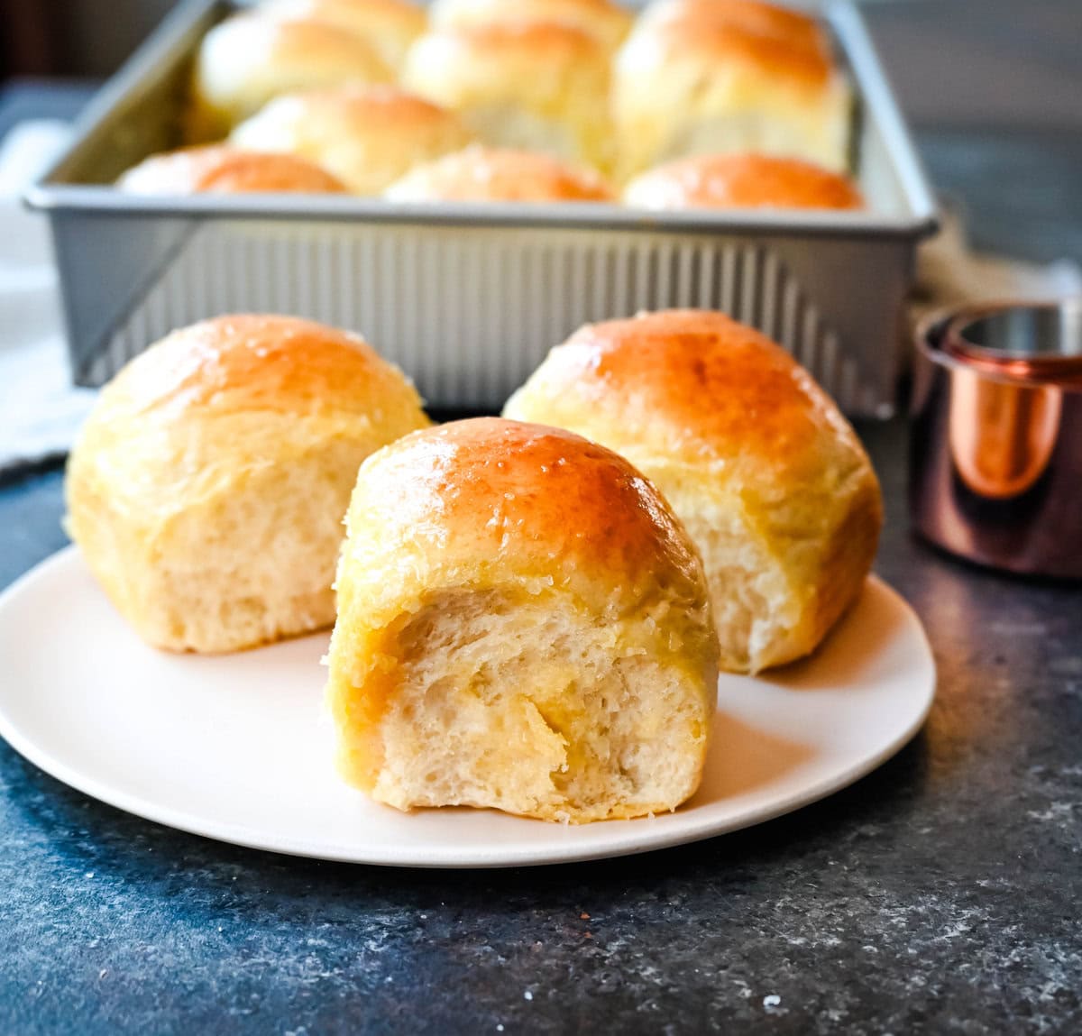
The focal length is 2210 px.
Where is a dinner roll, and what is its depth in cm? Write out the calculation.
Location: (519, 628)
Opposite edges: (389, 446), (646, 810)
Apparent size = sqrt((646 - 389)^2 + (810 - 446)^2) = 446 px
Real size ≈ 7.3 cm
Distance = focal length * real size / apparent size = 2210 * 7.3 / 446 = 36.2 cm
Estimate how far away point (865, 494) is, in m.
0.42
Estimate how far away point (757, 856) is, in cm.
36.8
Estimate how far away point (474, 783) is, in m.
0.37
